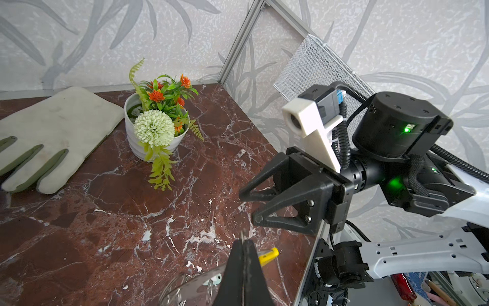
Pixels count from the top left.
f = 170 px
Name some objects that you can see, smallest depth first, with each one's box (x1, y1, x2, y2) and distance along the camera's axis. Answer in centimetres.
artificial flower plant: [128, 58, 204, 190]; 29.7 cm
red object: [148, 90, 165, 102]; 33.9 cm
red object: [180, 74, 191, 88]; 34.9 cm
white flower pot: [124, 93, 188, 160]; 37.2 cm
white mesh panel: [274, 34, 375, 147]; 60.8 cm

